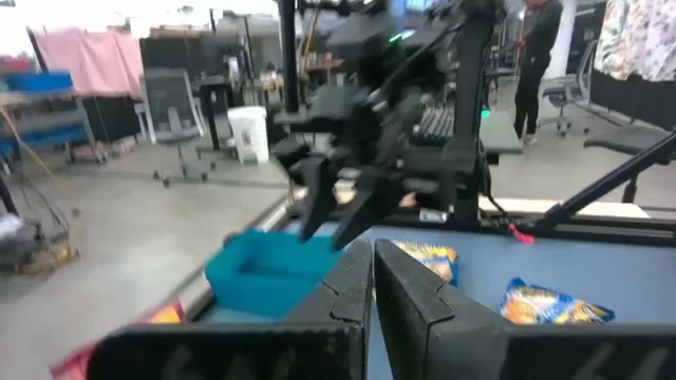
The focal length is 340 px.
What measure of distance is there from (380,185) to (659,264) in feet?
1.719

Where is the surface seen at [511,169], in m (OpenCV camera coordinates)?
(1.594, -0.222, 3.179)

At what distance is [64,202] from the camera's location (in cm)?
320.6

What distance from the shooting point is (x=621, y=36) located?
4.470 m

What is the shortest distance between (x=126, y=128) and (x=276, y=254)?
514.4cm

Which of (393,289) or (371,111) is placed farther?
(371,111)

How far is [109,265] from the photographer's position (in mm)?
2173

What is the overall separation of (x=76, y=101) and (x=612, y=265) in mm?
5157

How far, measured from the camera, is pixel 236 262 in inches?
21.73

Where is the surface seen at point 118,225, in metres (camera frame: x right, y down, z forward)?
(-1.778, 0.258, 2.712)

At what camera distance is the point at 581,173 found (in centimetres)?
296.6

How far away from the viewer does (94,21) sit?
434.1 cm

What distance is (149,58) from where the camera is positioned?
4141mm

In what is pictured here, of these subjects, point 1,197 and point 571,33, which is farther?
point 571,33

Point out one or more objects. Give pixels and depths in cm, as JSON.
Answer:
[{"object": "blue bin", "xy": [268, 268], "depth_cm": 58.6}]

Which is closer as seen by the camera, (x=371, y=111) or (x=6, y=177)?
(x=371, y=111)

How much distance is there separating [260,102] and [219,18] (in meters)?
1.233

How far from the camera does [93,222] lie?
2.806m
